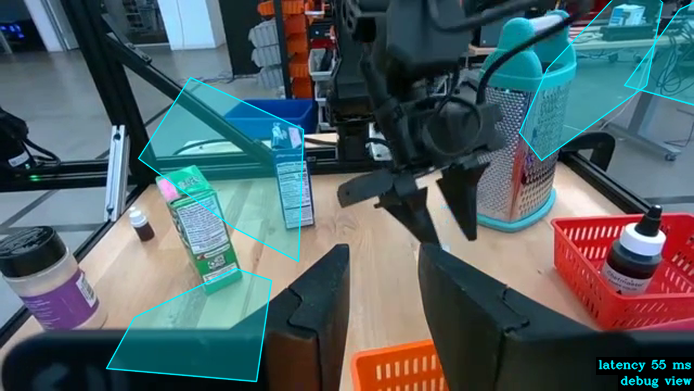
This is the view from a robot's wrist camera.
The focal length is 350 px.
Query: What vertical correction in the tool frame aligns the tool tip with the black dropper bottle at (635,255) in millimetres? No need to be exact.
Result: About 91mm down.
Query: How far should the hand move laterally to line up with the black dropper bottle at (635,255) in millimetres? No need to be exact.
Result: That's 227mm right.
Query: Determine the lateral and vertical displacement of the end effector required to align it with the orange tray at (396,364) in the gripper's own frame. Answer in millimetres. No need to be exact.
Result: Just 23mm right and 147mm down.
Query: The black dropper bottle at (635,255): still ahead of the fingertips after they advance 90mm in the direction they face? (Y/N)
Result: Y.
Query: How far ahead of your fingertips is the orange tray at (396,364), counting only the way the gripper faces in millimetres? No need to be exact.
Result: Something like 99mm.
